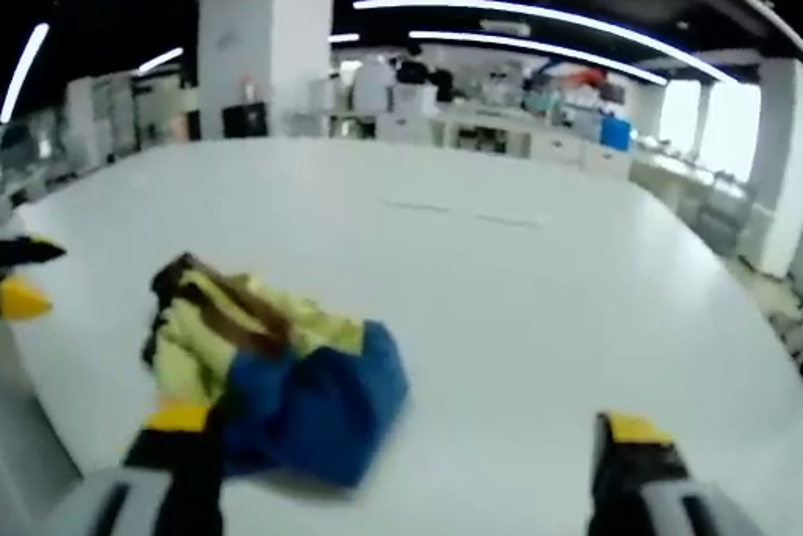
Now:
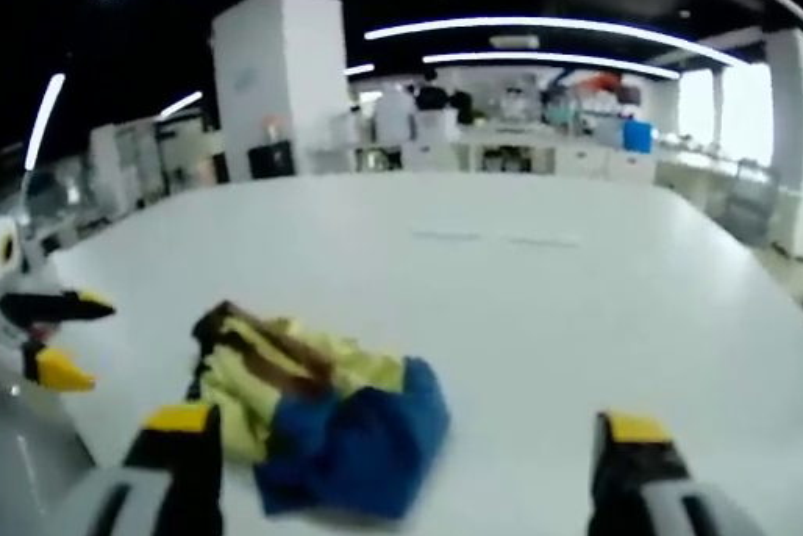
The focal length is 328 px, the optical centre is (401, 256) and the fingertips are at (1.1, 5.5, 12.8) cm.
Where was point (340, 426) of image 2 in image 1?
[295, 386]
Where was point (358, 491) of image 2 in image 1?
[312, 456]
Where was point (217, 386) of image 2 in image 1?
[174, 341]
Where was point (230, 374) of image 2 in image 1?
[187, 328]
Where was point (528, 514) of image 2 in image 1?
[489, 491]
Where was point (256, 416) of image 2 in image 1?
[211, 372]
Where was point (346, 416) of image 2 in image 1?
[301, 376]
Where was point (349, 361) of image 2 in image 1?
[308, 321]
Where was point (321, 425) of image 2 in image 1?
[276, 385]
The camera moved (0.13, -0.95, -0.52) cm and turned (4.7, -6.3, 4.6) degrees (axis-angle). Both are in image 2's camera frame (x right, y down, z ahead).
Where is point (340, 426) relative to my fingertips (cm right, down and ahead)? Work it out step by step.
Match in image 1: (295, 386)
Lens distortion: too large to triangulate
Depth ≈ 19.0 cm
Right of the camera ≈ -3.9 cm
Down from the camera ≈ 11.0 cm
Offset = (right, down, depth) − fingertips = (-3.9, 11.0, 19.0) − (1.1, 5.5, 12.8) = (-5.0, 5.5, 6.2) cm
Between the fingers? no
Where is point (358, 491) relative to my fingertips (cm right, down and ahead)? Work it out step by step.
Match in image 1: (312, 456)
Lens distortion: too large to triangulate
Depth ≈ 15.4 cm
Right of the camera ≈ -2.5 cm
Down from the camera ≈ 13.6 cm
Offset = (right, down, depth) − fingertips = (-2.5, 13.6, 15.4) − (1.1, 5.5, 12.8) = (-3.6, 8.1, 2.6) cm
Between the fingers? no
